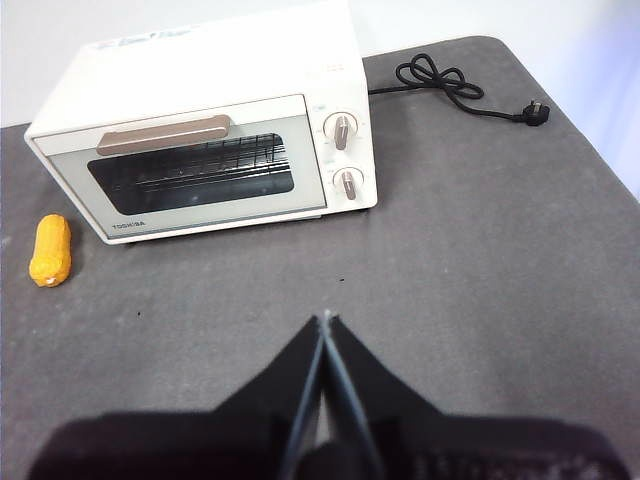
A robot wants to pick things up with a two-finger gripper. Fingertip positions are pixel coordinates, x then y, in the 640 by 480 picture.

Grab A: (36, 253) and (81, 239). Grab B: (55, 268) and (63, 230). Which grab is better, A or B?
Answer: A

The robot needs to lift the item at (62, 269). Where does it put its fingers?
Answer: [[34, 286], [78, 261]]

